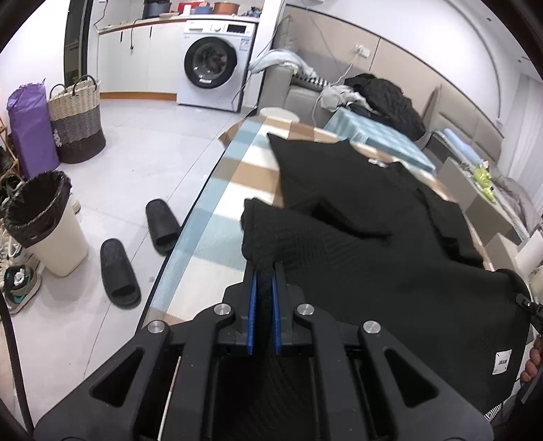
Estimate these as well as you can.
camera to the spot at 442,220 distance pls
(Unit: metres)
Roughly 0.417 m from the viewpoint.

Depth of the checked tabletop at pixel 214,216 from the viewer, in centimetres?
Looks like 28.0 cm.

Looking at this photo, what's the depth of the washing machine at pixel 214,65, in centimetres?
The washing machine at pixel 214,65 sits about 173.0 cm away.

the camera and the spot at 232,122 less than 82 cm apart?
No.

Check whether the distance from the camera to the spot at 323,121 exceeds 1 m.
Yes.

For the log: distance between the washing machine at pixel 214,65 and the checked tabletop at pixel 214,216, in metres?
roughly 2.196 m

